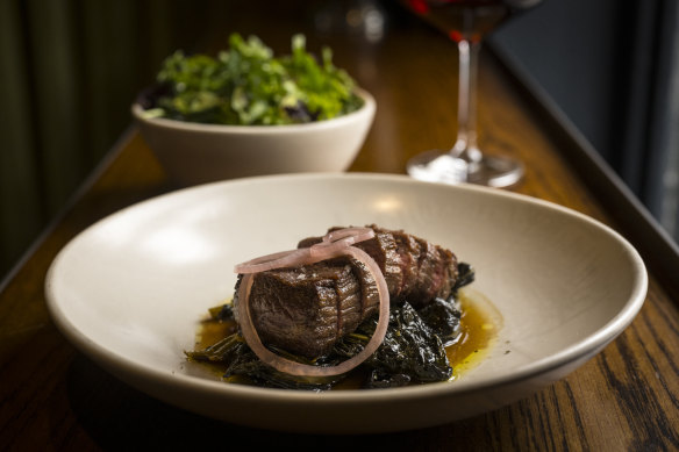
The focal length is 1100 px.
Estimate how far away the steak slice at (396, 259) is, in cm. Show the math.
Endpoints: (346, 263), (455, 287)
Real size ≈ 5.2 cm
Size in the image = √((455 - 346)² + (287 - 263)²) = 112 px
Depth = focal length · real size / size in the image = 1100 · 5.2 / 112 = 51.1 cm
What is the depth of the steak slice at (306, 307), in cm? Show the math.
Endpoints: (248, 306), (377, 306)
Real size ≈ 5.6 cm
Size in the image = 377 - 248 = 129 px
Depth = focal length · real size / size in the image = 1100 · 5.6 / 129 = 47.8 cm
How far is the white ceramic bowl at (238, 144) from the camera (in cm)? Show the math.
Endpoints: (132, 115), (375, 117)
Real size ≈ 14.8 cm
Size in the image = √((375 - 132)² + (117 - 115)²) = 243 px
Depth = focal length · real size / size in the image = 1100 · 14.8 / 243 = 67.0 cm
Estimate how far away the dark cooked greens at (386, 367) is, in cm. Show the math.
Endpoints: (187, 358), (463, 311)
Real size ≈ 12.1 cm
Size in the image = √((463 - 187)² + (358 - 311)²) = 280 px
Depth = focal length · real size / size in the image = 1100 · 12.1 / 280 = 47.5 cm
